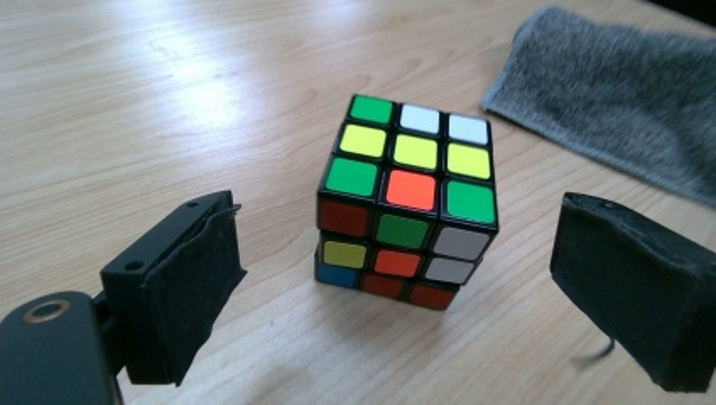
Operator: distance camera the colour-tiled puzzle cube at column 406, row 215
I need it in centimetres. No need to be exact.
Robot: 9 centimetres
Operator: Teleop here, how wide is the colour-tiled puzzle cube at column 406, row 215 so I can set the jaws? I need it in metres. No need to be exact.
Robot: 0.05 metres
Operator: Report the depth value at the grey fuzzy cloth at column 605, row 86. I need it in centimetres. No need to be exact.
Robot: 23 centimetres
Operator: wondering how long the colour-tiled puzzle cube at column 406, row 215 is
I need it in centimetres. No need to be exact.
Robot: 7 centimetres
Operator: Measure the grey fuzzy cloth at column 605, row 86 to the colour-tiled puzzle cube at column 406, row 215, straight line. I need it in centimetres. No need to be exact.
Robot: 21 centimetres
